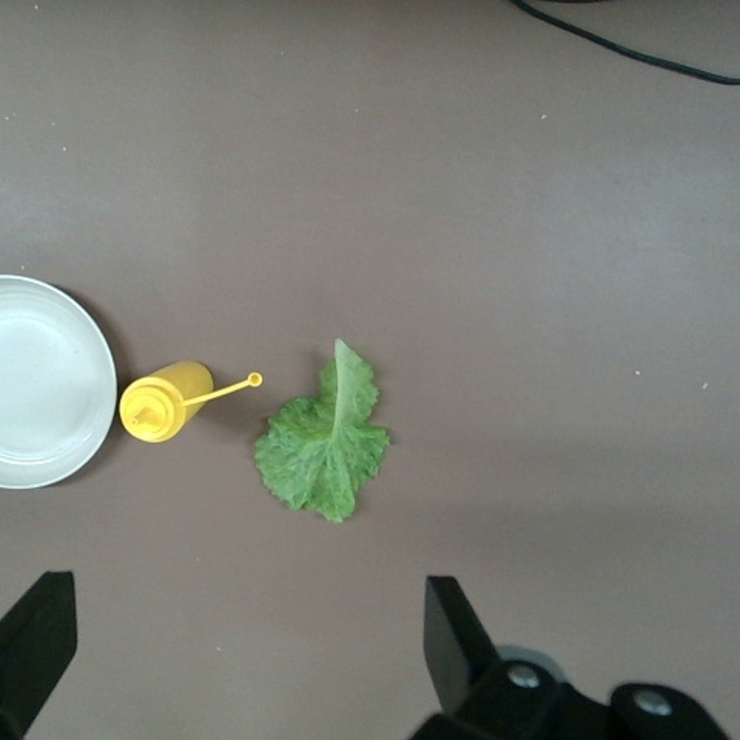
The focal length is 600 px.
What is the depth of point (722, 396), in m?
0.55
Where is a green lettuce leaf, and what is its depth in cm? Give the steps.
Location: (319, 450)
Endpoints: (281, 500), (377, 388)
Size in pixels = √((377 − 281)² + (500 − 388)²) = 148 px
Physical size ≈ 13.9 cm
Distance = focal length × physical size ÷ size in pixels = 600 × 13.9 ÷ 148 = 56.4 cm
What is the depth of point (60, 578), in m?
0.14
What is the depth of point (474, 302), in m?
0.55
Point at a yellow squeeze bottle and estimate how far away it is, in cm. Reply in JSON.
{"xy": [162, 400], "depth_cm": 41.3}
